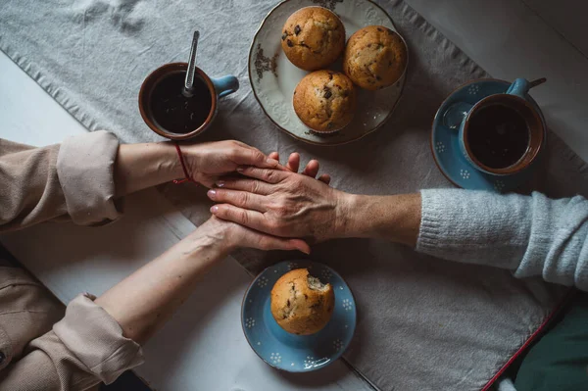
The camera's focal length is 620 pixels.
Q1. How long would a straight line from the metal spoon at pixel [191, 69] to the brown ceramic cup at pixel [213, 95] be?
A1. 3.9 cm

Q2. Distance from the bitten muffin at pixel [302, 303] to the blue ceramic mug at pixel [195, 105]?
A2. 27.0 cm

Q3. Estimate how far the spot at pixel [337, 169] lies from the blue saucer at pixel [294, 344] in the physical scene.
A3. 22.7 cm

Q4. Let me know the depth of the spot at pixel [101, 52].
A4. 80.6 cm

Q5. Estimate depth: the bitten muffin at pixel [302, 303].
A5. 69.8 cm

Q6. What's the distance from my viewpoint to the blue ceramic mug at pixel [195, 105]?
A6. 75.0 cm

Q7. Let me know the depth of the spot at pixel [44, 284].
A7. 76.3 cm

